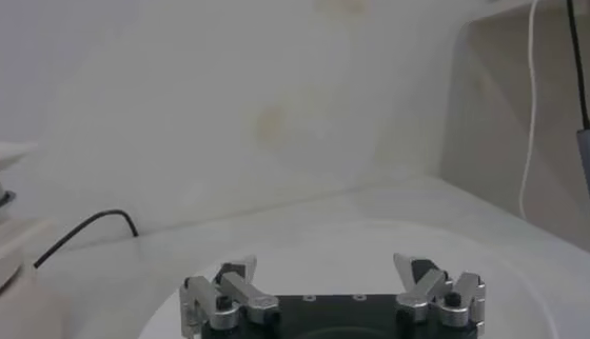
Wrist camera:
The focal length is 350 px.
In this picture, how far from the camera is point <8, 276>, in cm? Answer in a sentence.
Point <8, 276> has a depth from the camera of 27.1 centimetres.

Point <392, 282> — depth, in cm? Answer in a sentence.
Point <392, 282> appears at a camera distance of 33.1 centimetres.

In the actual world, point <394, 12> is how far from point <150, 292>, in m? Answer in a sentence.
The distance separating point <394, 12> and point <150, 292> is roughly 0.535 metres.

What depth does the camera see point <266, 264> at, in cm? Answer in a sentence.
Point <266, 264> has a depth from the camera of 37.9 centimetres.

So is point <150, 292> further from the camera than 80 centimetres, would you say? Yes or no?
No

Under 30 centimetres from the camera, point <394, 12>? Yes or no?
No

